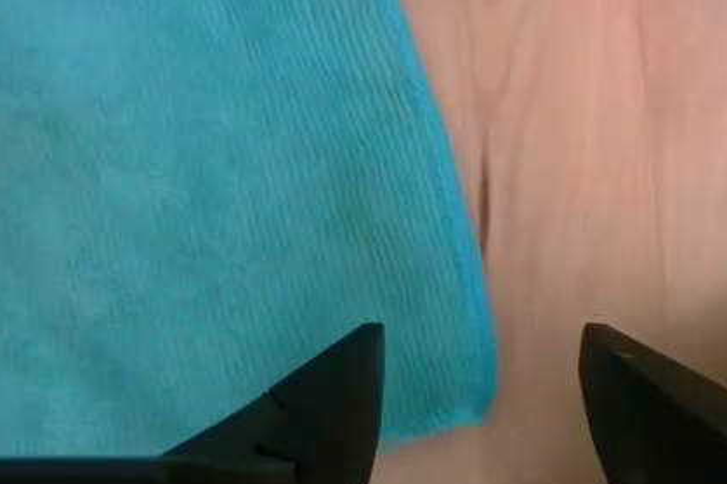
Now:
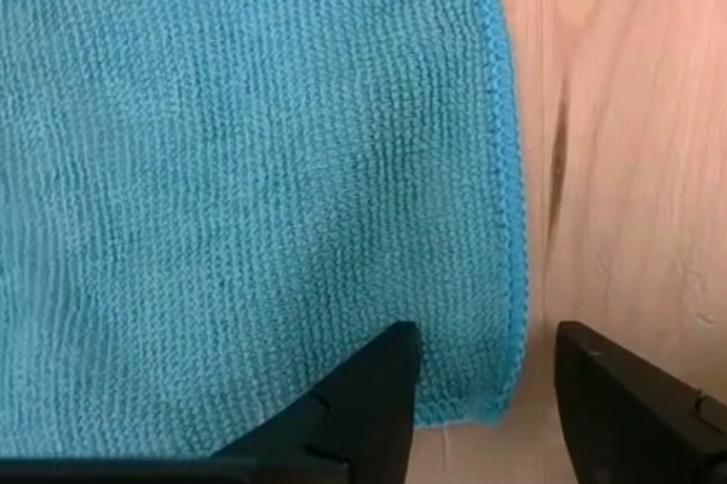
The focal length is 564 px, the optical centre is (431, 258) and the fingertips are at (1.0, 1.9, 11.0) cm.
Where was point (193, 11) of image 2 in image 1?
[176, 115]
